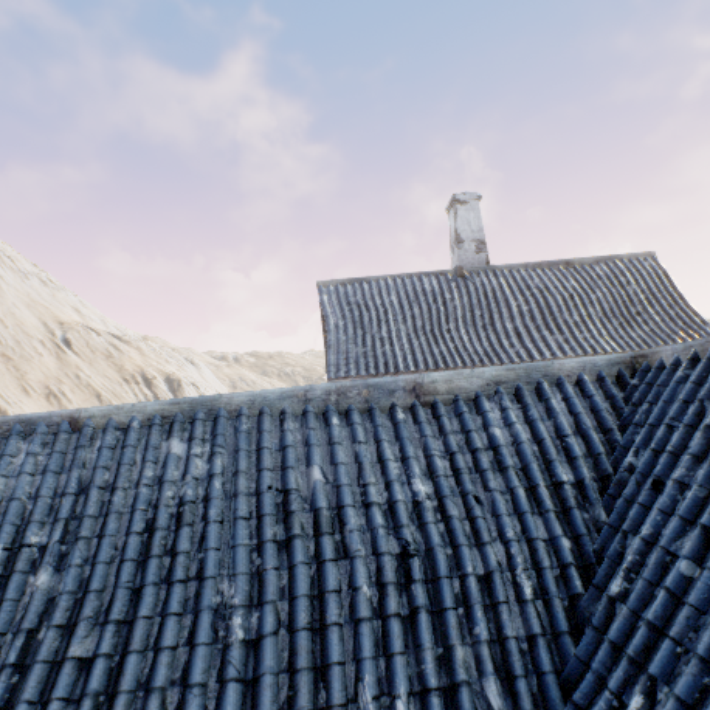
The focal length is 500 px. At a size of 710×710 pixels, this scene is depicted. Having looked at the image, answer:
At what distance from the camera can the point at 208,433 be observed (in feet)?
13.5

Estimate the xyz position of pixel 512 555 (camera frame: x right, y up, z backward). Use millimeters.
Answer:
(1074, -1380, -3270)

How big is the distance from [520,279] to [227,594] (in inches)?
522

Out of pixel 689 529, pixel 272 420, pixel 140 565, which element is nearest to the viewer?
pixel 689 529

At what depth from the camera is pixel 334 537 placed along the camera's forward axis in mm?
3414

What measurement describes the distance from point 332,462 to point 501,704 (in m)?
1.92

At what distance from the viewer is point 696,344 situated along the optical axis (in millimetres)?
3666

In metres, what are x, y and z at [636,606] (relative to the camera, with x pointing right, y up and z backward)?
(1.59, -1.43, -2.68)

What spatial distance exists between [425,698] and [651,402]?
8.87 feet

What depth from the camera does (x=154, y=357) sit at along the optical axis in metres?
77.6

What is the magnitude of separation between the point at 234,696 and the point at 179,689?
358 mm

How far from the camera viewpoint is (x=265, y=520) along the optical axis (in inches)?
137

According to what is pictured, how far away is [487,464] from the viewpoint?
377 centimetres

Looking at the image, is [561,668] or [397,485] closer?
[561,668]

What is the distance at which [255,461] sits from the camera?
3891mm

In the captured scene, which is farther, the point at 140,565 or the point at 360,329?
the point at 360,329

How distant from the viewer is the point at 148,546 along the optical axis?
3.45m

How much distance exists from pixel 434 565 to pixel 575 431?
1.66 meters

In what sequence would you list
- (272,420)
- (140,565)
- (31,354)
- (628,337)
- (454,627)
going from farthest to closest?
(31,354)
(628,337)
(272,420)
(140,565)
(454,627)

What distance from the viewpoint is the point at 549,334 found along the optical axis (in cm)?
1295

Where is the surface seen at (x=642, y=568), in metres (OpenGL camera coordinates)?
(1.72, -1.28, -2.85)

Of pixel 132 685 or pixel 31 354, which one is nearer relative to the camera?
pixel 132 685

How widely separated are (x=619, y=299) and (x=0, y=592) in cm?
1476
